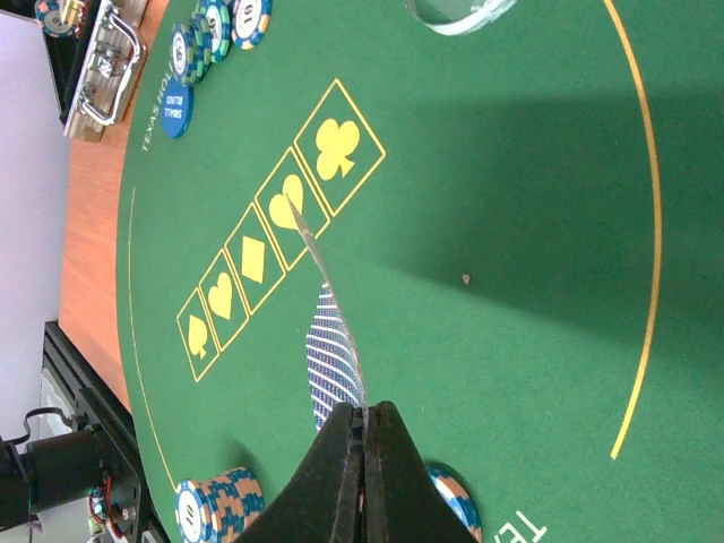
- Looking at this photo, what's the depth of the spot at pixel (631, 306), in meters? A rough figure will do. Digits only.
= 0.13
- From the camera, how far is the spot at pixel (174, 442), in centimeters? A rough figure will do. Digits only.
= 34
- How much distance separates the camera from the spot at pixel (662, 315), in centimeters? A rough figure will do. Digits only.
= 13
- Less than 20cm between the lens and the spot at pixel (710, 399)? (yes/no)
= yes
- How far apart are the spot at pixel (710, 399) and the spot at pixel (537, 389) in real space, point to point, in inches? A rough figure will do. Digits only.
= 2
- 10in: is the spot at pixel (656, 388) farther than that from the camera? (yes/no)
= no
